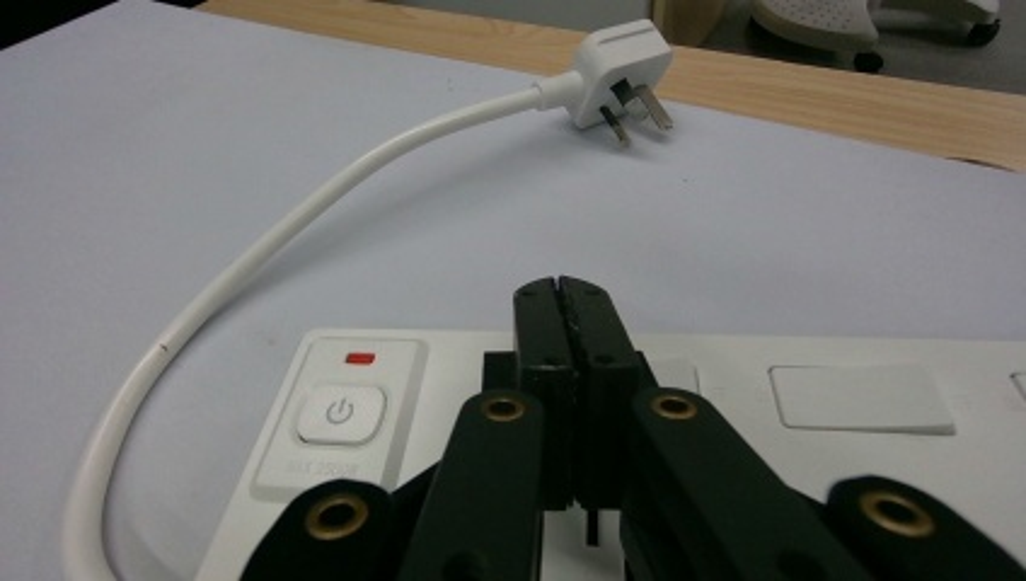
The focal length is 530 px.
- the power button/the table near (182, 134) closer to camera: The power button
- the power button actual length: 1.8 centimetres
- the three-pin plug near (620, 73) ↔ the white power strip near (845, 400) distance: 13.5 centimetres
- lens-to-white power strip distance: 10.0 centimetres
